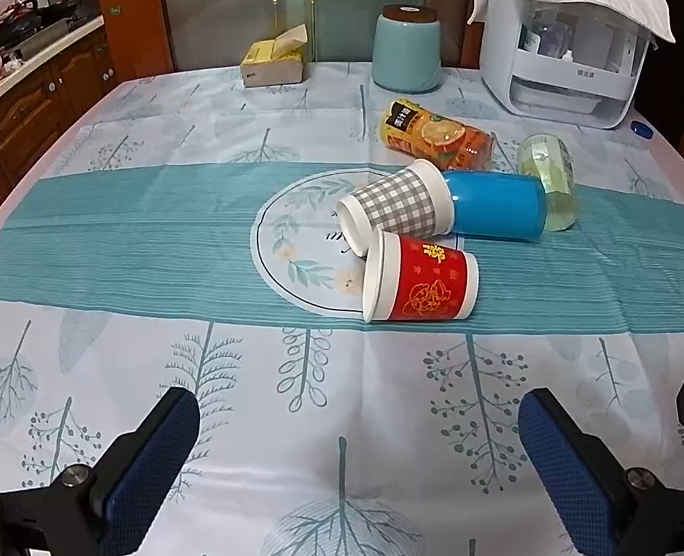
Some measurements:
the surface at (280,106) farther than the surface at (409,261) by: 11.3 inches
the surface at (54,266) depth value: 14.1 inches
sensor-to-surface at (407,2) distance: 25.2 inches
real distance the surface at (394,318) to the surface at (347,265): 3.2 inches
